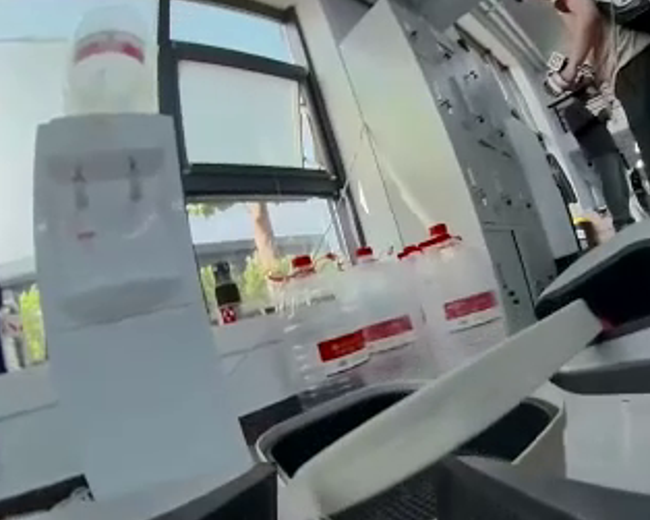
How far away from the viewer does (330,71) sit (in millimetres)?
1831

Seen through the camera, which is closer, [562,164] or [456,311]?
[456,311]

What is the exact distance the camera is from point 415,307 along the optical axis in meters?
1.02

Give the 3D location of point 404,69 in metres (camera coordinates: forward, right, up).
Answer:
(1.389, 0.360, 0.924)

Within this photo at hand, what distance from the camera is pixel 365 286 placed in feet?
3.52

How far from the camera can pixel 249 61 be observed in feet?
5.79

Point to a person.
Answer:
(626,54)

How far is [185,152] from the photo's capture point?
1.36 metres

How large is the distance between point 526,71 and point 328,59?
6.90 meters

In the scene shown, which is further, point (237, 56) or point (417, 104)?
point (237, 56)

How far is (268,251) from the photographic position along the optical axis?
4.969 feet

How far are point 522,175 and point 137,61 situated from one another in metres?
1.91

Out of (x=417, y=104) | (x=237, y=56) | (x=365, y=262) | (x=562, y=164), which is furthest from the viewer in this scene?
(x=562, y=164)

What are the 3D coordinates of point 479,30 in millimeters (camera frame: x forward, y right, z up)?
(4900, 2720, 4406)

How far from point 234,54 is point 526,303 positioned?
2.06 meters

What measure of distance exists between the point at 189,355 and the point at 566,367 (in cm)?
58.8

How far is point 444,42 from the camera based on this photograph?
165.9 cm

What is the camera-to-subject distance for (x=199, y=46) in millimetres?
1596
